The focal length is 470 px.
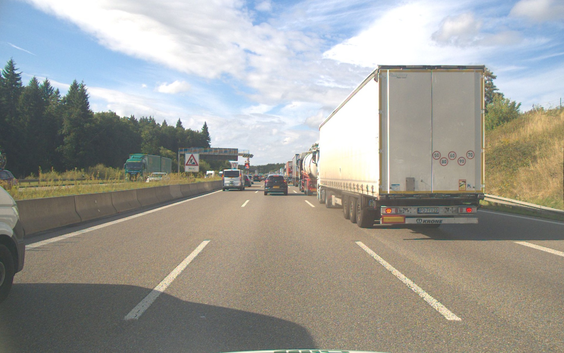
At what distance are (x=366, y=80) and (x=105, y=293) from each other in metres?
7.46

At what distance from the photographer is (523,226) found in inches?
571

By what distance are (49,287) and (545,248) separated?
9.50 metres

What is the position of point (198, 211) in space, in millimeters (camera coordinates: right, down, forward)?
(-3697, 1524, 19842)

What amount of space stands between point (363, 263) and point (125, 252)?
4.63 meters

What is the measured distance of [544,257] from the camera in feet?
29.8

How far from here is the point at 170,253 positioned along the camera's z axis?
933cm

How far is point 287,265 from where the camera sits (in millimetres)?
8044

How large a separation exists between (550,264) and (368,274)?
340 cm

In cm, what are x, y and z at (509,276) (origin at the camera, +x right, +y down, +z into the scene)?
(343, 150, 732)

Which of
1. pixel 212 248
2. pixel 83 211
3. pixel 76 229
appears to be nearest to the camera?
pixel 212 248

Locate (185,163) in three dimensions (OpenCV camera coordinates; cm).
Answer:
(-902, -88, 4242)

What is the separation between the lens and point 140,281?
6.82m

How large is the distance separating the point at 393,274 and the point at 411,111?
195 inches

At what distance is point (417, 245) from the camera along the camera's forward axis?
1101 centimetres

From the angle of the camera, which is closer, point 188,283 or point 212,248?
point 188,283

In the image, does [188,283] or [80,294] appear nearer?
[80,294]

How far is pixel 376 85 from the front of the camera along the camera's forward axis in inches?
447

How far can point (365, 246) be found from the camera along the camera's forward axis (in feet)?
33.6

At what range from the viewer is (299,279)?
7.05 metres

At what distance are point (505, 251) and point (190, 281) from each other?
6544 mm

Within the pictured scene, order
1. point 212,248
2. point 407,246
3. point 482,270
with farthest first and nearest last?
point 407,246 → point 212,248 → point 482,270

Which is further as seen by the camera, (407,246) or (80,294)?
(407,246)
